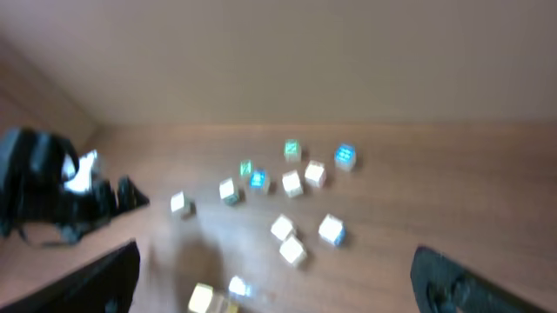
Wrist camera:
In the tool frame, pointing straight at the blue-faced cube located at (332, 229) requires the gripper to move down.
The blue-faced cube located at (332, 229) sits 389 millimeters from the gripper's fingertips.
